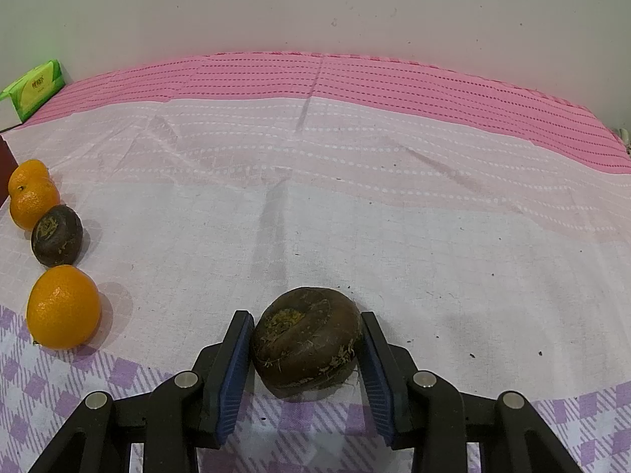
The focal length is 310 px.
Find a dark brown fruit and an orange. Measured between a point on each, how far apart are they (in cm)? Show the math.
Dark brown fruit: pixel (306, 336), depth ≈ 9.3 cm
Orange: pixel (63, 311), depth ≈ 9.5 cm
Gap across the image ≈ 9.8 cm
Depth gap = 9.5 − 9.3 = 0.2 cm
Total distance = √(gap across the image² + depth gap²) = √(9.8² + 0.2²) = 9.8 cm
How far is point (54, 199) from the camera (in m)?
0.156
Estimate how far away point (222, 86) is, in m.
0.280
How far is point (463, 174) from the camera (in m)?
0.188
